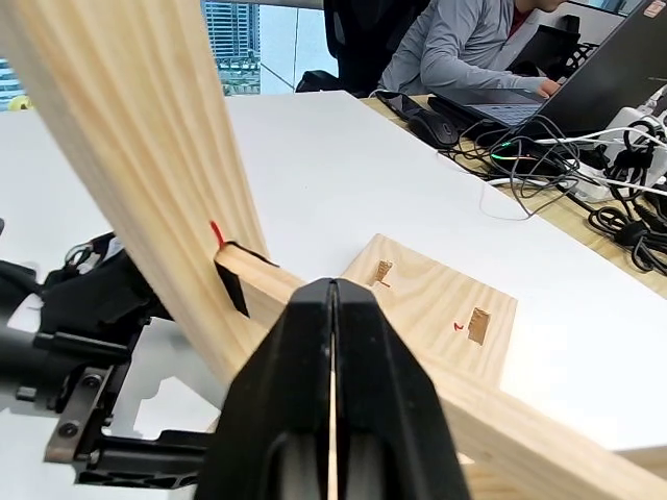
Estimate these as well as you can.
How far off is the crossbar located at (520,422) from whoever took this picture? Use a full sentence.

In camera coordinates, the crossbar located at (520,422) has a depth of 7.8 cm.

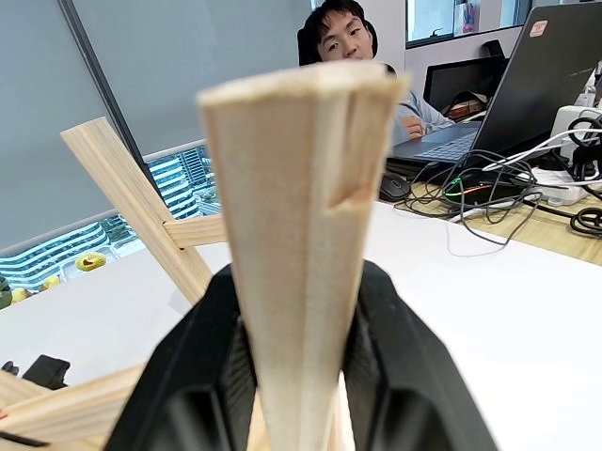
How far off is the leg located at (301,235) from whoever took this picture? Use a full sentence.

In camera coordinates, the leg located at (301,235) has a depth of 5.5 cm.

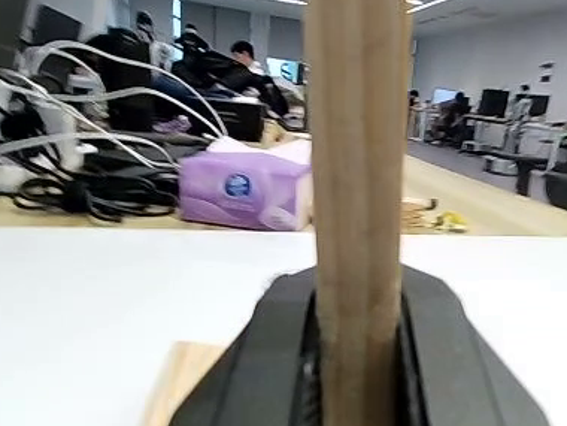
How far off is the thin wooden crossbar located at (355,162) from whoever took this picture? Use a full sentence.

In camera coordinates, the thin wooden crossbar located at (355,162) has a depth of 6.2 cm.

